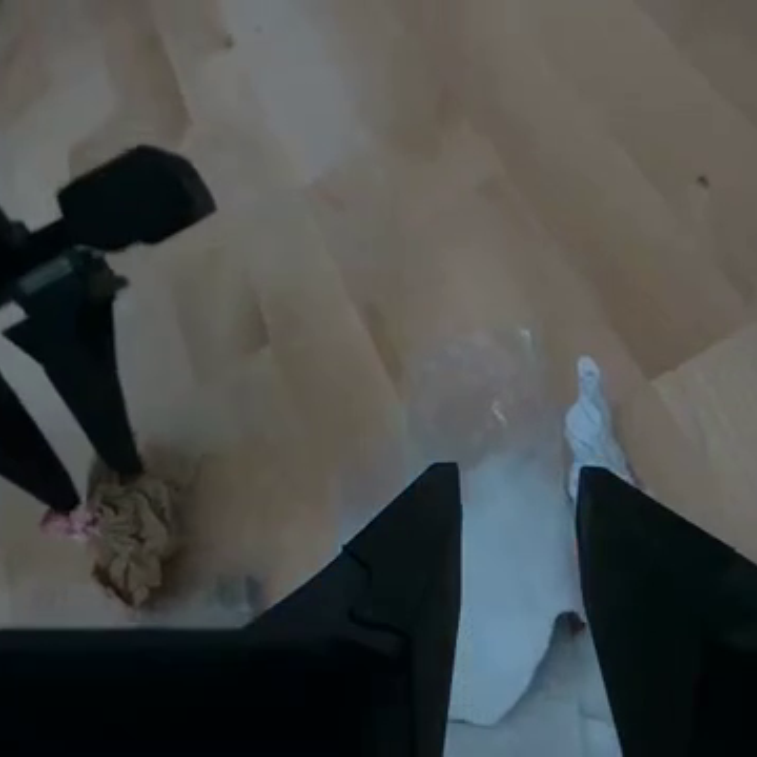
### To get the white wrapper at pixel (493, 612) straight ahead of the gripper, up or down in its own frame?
down

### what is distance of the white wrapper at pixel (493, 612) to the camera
0.214 m

